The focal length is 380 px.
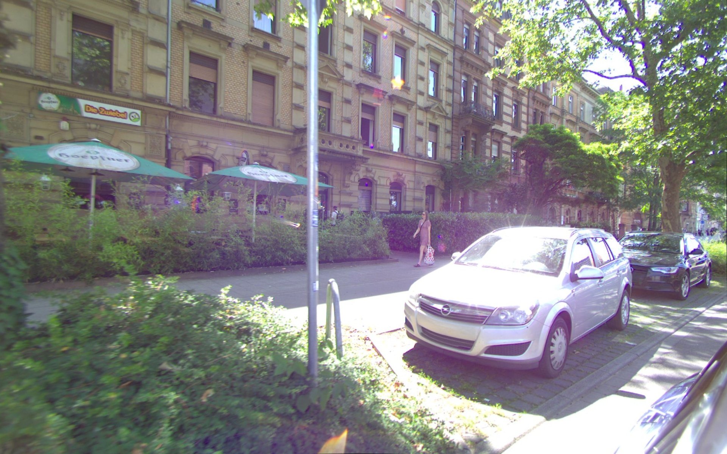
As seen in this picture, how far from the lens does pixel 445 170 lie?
23548mm

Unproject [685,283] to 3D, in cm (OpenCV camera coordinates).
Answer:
(725, 130, 833)

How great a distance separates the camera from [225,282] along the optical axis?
26.3 ft

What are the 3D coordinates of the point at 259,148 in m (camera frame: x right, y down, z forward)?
(-4.17, -3.02, 15.81)

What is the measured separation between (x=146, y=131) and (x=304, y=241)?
23.2 feet

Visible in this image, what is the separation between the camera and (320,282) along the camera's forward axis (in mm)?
8362

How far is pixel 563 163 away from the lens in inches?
772

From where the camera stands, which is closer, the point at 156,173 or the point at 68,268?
the point at 68,268

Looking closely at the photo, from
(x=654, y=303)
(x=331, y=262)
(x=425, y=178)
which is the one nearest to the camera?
(x=654, y=303)

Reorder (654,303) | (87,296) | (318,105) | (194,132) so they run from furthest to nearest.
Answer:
(194,132)
(654,303)
(87,296)
(318,105)

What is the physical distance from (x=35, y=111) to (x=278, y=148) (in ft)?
26.3

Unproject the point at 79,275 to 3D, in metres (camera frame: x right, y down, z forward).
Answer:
(-5.25, 0.95, 7.06)

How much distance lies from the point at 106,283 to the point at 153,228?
132 cm

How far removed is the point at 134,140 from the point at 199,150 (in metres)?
2.19

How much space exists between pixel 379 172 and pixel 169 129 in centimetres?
1049

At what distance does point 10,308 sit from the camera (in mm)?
5522

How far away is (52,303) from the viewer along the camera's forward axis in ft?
19.2

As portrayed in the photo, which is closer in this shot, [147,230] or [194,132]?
[147,230]

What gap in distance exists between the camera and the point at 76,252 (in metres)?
6.97

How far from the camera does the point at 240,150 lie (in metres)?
15.3

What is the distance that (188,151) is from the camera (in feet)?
45.8

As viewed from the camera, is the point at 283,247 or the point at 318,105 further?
the point at 283,247

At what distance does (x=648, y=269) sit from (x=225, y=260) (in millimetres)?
9660
